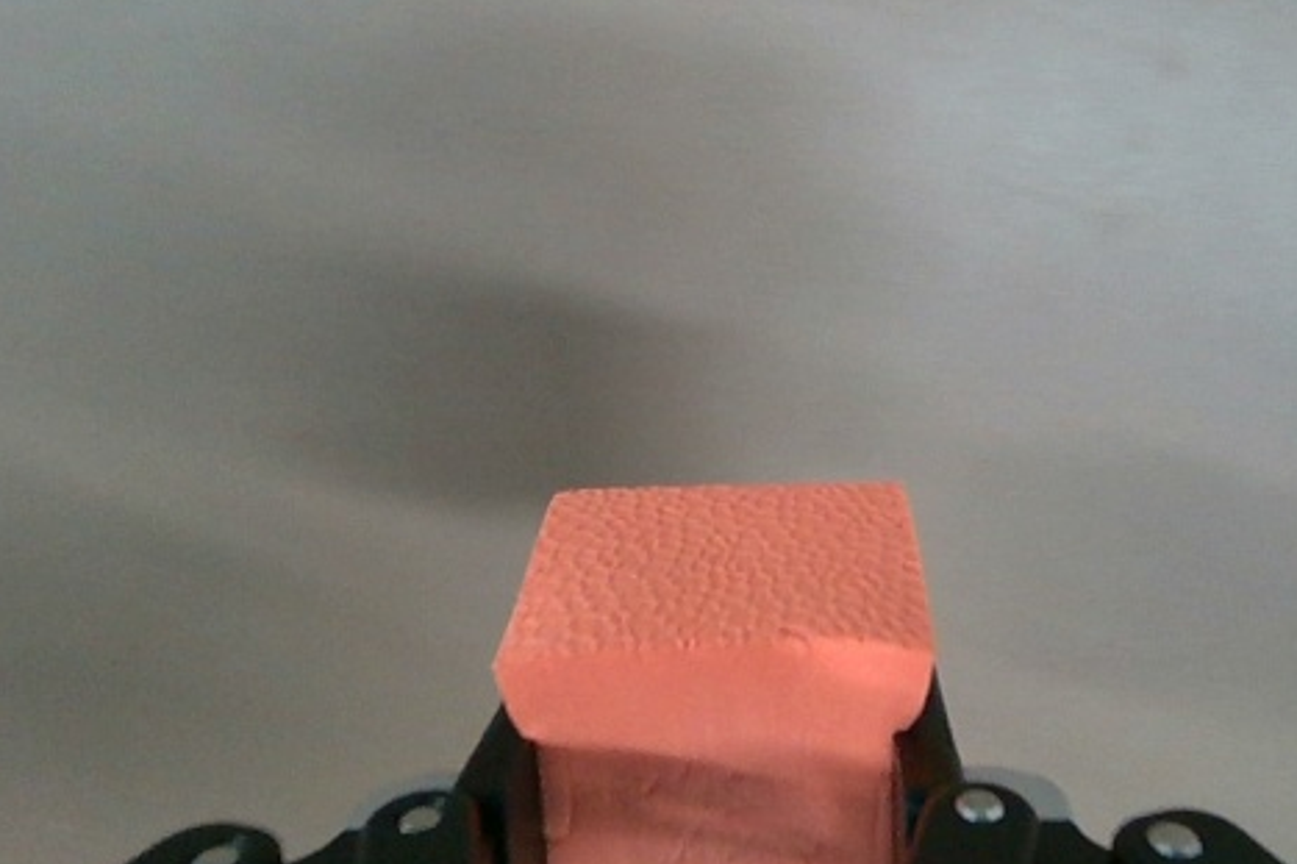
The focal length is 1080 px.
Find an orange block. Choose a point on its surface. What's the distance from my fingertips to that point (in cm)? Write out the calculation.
Where the fingertips would meet: at (727, 712), depth ~ 16.4 cm
Orange block: at (715, 665), depth ~ 13.4 cm
Forward = object depth - fingertip depth = 13.4 - 16.4 = -3.0 cm
Right of the fingertips ~ 0.0 cm
Down from the fingertips ~ -1.7 cm
Total distance = sqrt(forward**2 + right**2 + down**2) = sqrt((-3.0)**2 + 0.0**2 + (-1.7)**2) = 3.4 cm
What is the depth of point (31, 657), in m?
0.342
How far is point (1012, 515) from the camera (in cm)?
32.8
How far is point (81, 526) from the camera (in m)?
0.332
